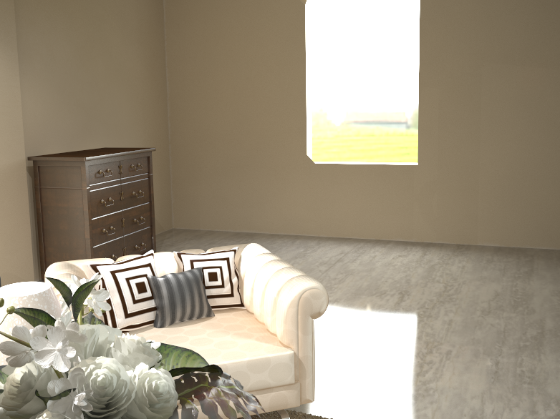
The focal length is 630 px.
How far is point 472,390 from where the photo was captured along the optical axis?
2.46 m

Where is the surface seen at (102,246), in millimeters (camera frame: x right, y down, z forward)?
(-1115, 232, 3961)

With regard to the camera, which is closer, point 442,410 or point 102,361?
point 102,361

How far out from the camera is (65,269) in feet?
7.09

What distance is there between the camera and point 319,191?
523cm

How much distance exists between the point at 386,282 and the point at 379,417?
1723mm

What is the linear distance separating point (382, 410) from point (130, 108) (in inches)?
136

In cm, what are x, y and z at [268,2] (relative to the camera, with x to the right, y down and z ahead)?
(-9, -168, 510)

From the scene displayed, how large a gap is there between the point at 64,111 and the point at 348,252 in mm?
2239

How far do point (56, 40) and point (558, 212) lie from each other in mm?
3717

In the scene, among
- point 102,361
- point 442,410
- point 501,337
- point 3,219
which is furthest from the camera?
point 3,219

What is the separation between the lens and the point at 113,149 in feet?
14.2

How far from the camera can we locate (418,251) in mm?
4717

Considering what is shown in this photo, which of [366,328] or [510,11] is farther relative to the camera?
[510,11]

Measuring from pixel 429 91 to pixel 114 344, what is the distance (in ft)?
13.6

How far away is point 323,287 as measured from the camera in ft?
6.54

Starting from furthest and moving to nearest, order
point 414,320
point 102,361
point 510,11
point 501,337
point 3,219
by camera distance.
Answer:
point 510,11
point 3,219
point 414,320
point 501,337
point 102,361

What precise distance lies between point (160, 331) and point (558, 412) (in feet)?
4.66

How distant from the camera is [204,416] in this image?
6.21 ft

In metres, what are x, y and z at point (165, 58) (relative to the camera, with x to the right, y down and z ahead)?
(-1.00, -1.32, 5.48)

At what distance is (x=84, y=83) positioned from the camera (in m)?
4.42

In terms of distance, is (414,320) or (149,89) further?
(149,89)

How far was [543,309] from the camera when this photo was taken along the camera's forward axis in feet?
11.1
